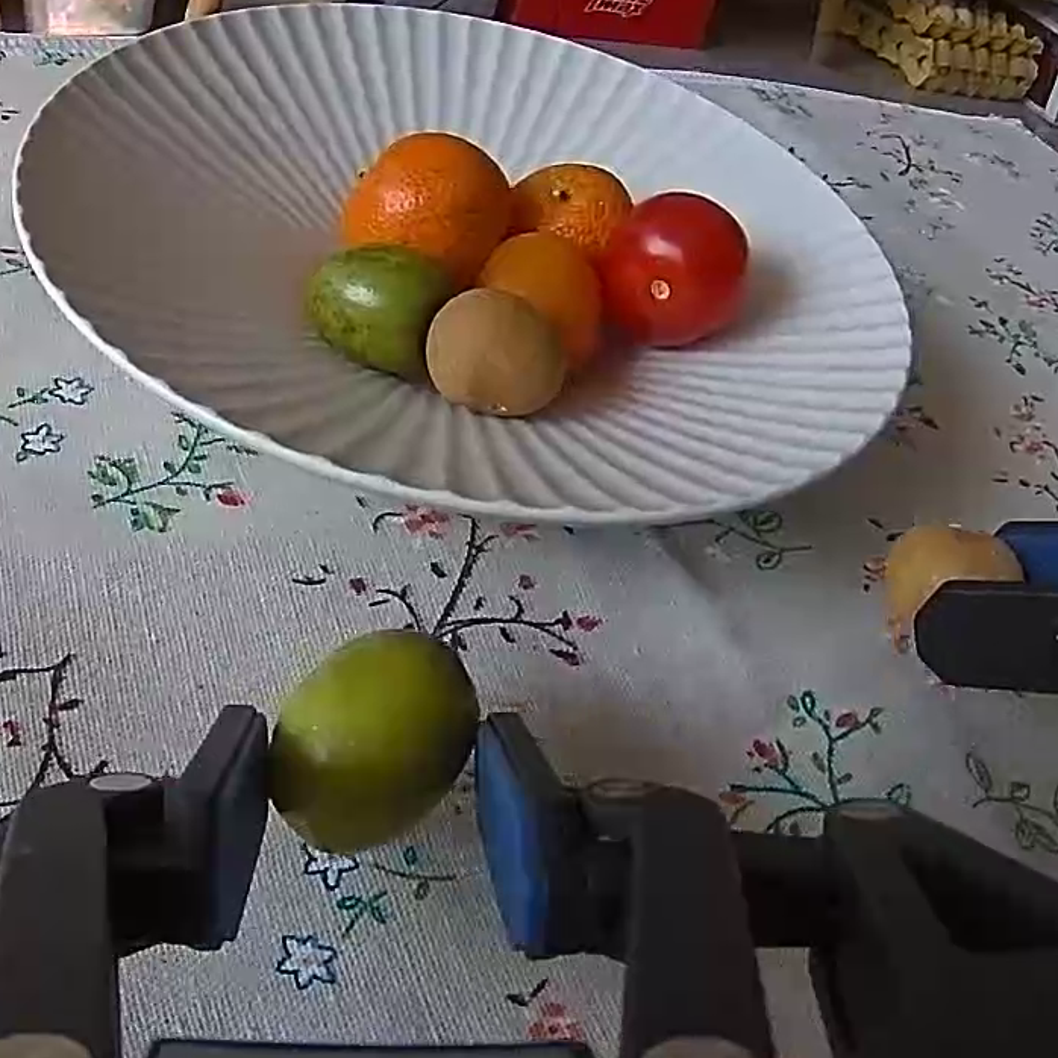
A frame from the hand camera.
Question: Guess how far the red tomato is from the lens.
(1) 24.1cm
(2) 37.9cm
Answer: 1

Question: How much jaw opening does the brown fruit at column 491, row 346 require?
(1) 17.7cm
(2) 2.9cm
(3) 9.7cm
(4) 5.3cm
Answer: 2

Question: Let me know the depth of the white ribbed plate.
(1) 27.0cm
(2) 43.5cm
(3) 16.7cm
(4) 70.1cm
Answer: 1

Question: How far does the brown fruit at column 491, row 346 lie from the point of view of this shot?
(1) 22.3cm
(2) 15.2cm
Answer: 1

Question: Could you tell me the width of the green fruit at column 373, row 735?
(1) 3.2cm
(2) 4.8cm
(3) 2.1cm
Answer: 1

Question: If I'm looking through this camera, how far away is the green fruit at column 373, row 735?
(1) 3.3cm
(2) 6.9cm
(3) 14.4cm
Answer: 3

